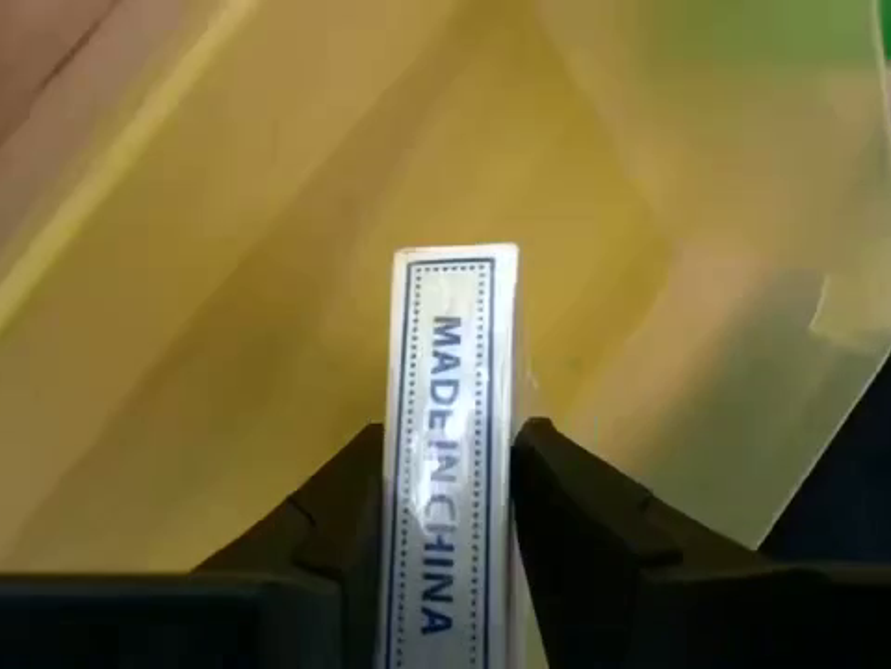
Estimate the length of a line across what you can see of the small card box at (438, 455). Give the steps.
True size ≈ 1.7 cm
Edge pixels: (385, 454), (507, 457)
Size in pixels = √((507 - 385)² + (457 - 454)²) = 122 px
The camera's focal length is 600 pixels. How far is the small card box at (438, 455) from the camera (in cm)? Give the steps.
Distance = focal length × true size / size in pixels = 600 × 1.7 / 122 = 8.4 cm
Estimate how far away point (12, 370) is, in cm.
11.3
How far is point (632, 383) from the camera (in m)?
0.206
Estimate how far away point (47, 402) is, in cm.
11.8
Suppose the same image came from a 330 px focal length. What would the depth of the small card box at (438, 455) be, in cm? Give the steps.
Distance = focal length × true size / size in pixels = 330 × 1.7 / 122 = 4.6 cm
